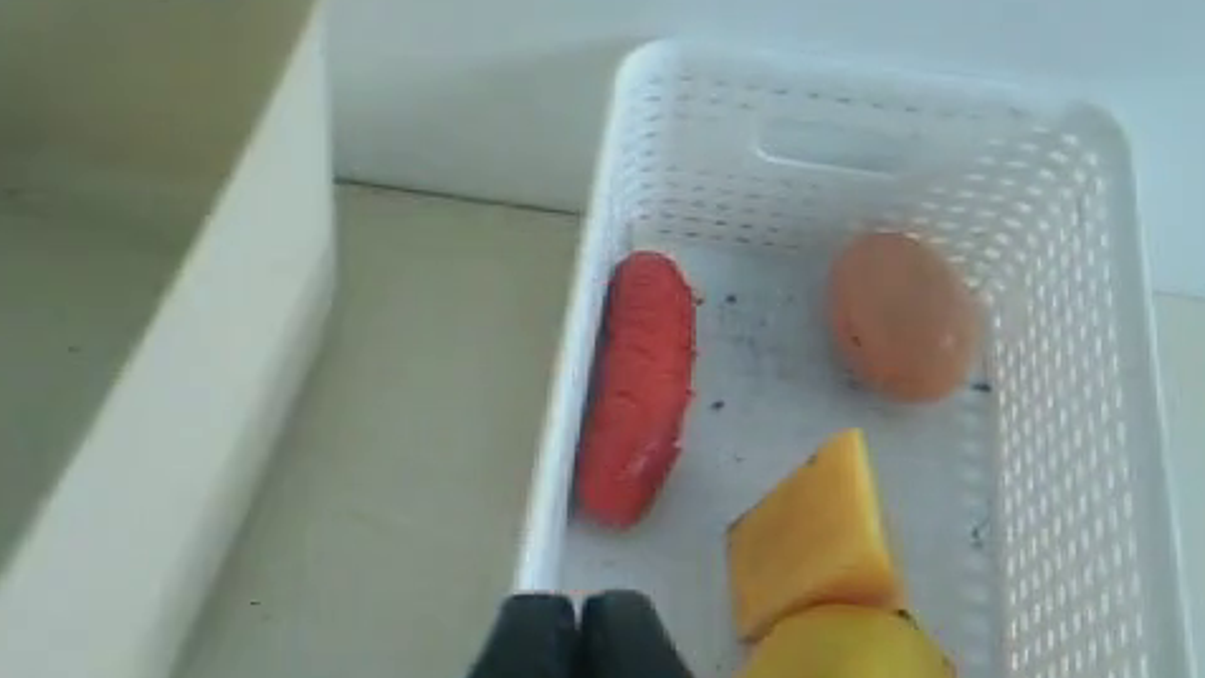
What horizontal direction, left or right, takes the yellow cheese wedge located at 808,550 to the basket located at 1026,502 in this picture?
right
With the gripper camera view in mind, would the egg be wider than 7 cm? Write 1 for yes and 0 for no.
0
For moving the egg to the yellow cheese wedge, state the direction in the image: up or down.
down
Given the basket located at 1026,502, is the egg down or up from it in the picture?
up
